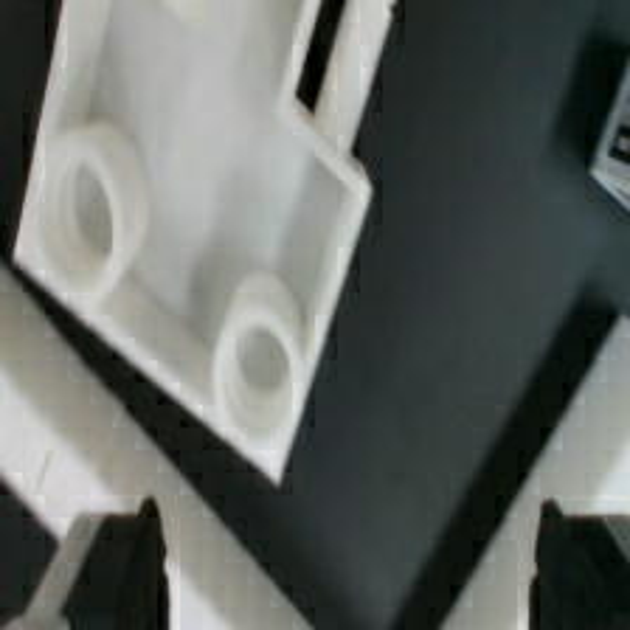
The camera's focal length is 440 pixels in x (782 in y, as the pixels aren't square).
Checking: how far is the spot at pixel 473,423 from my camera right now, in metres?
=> Estimated at 0.20 metres.
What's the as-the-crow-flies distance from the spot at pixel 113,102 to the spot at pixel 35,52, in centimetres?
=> Roughly 3 centimetres in a straight line.
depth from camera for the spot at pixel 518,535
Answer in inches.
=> 8 inches from the camera.
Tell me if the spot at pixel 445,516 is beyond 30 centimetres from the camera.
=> no
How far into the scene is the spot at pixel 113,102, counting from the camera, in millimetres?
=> 170 millimetres, roughly.
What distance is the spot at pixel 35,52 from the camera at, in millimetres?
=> About 168 millimetres from the camera.
